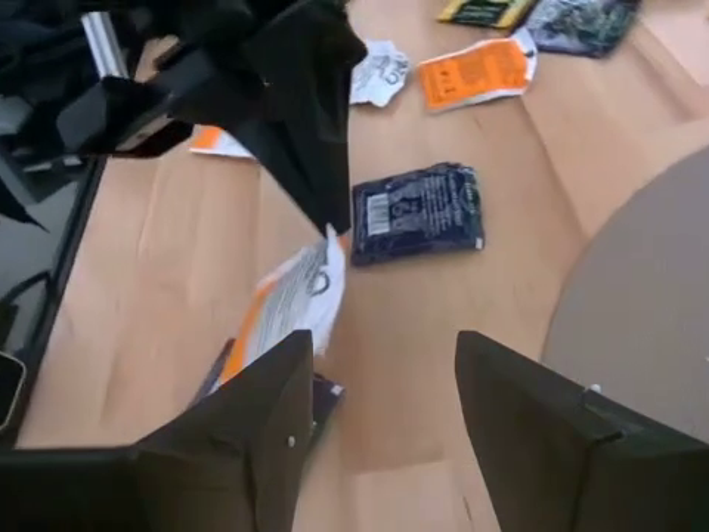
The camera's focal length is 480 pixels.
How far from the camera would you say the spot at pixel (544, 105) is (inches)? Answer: 12.2 inches
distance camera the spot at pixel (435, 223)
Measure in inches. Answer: 10.7 inches
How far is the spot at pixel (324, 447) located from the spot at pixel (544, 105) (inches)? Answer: 9.7 inches
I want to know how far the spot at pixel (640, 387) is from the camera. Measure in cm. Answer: 20.1 centimetres
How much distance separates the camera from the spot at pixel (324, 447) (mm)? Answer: 223 millimetres
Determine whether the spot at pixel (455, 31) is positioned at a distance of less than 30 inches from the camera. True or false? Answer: true
